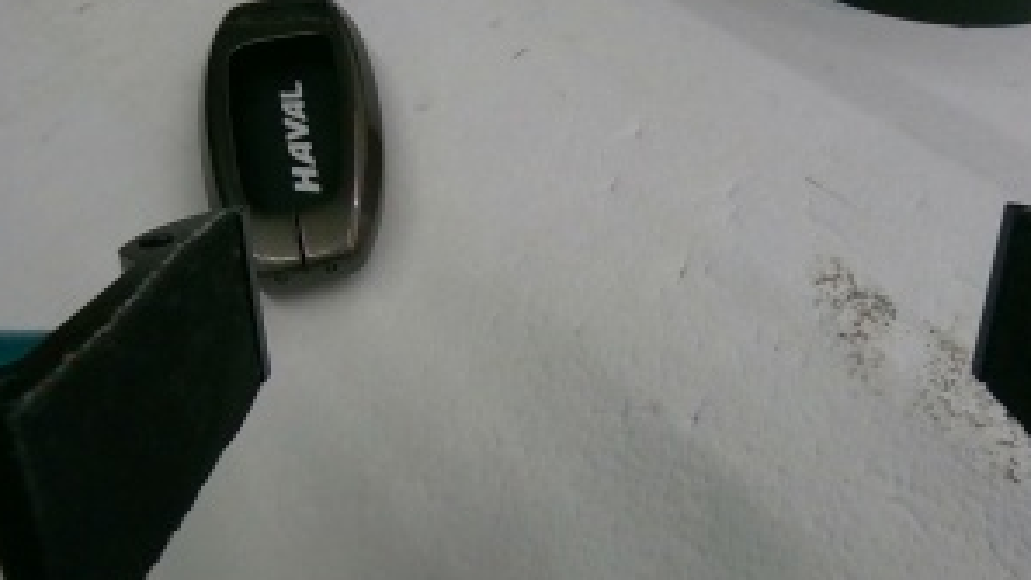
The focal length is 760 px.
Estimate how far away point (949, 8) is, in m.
0.21
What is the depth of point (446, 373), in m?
0.15
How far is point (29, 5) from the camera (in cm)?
22.1
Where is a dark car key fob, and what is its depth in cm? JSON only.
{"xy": [296, 147], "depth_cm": 17.5}
